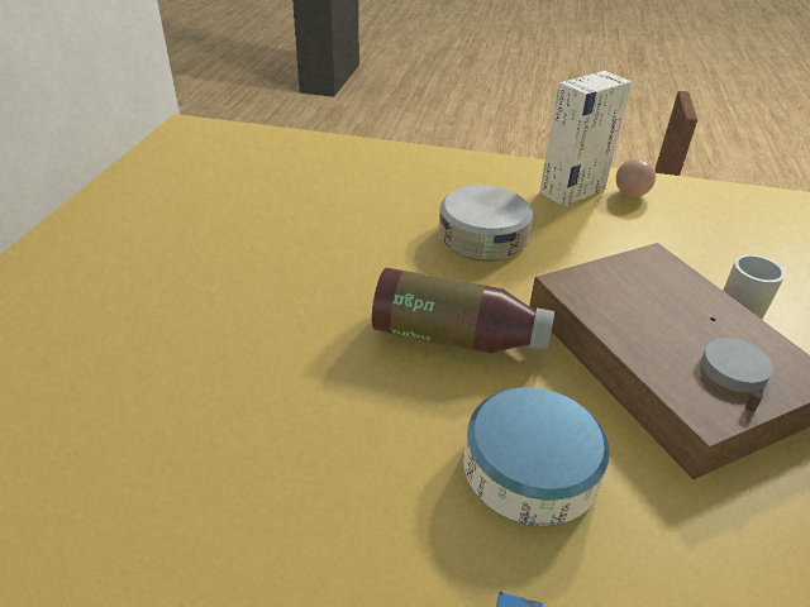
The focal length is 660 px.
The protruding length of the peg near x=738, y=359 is 1.0 cm.
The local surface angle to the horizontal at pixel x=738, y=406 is 0 degrees.
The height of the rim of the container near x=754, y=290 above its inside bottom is 4.1 cm.
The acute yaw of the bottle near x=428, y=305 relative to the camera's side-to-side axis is 15 degrees.
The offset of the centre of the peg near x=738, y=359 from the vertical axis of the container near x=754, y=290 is 12.0 cm.
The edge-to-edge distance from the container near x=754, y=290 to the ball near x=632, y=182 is 15.6 cm.
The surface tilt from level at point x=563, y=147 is 90 degrees.
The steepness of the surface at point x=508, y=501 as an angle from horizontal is 90 degrees.
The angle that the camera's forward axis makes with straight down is 51 degrees.
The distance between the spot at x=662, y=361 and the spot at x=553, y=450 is 12.1 cm.
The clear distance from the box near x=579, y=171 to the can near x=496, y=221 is 6.4 cm.
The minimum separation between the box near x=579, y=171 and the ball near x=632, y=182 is 0.7 cm.
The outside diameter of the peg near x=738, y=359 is 4.3 cm.
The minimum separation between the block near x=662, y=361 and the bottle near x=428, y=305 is 1.1 cm.
